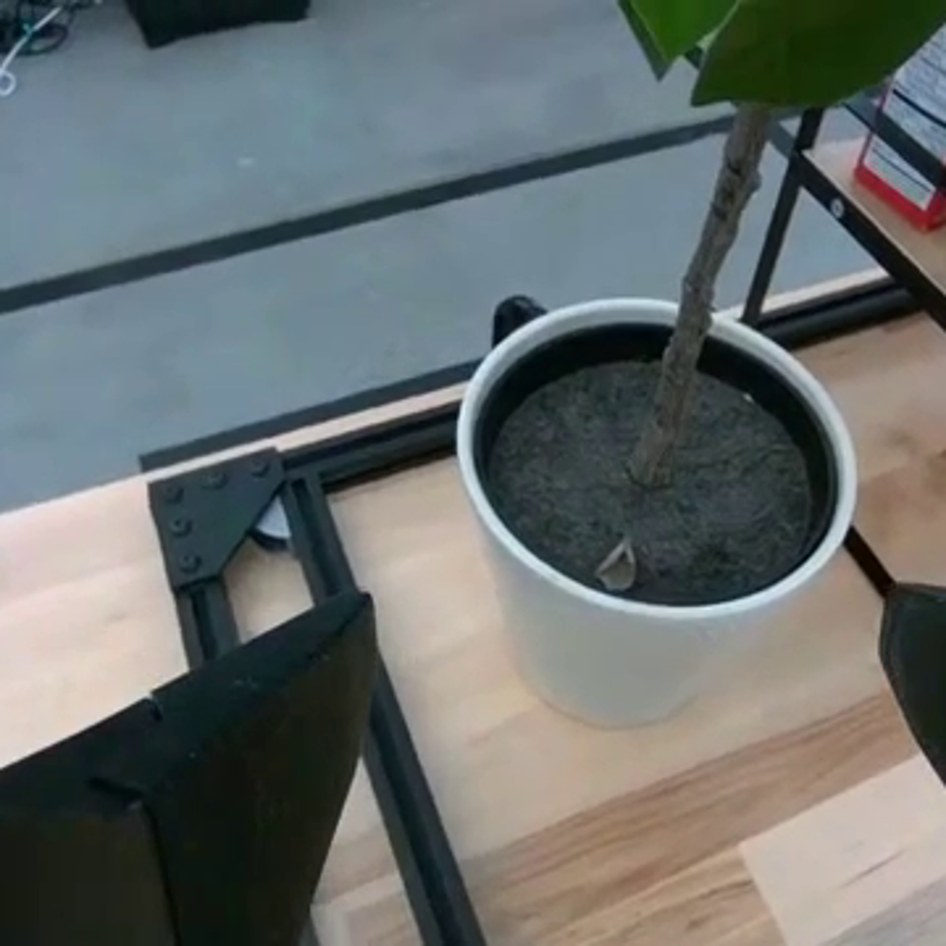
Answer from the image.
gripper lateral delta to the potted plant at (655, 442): 24mm to the right.
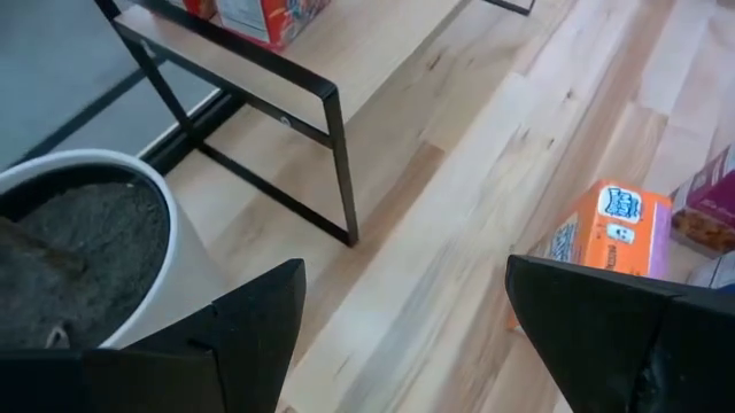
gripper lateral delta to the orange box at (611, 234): 118mm to the right.
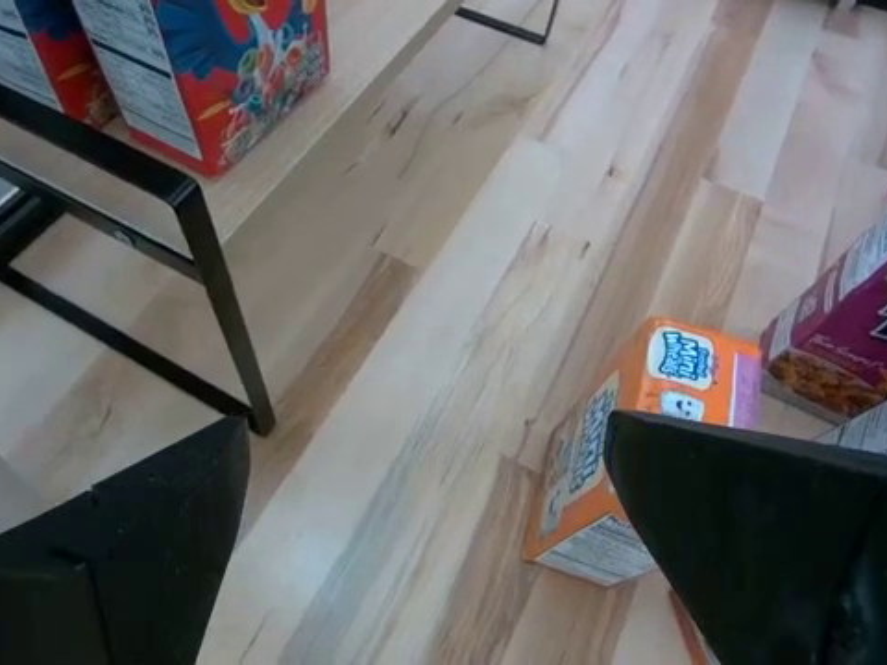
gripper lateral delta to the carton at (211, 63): 60mm to the left.
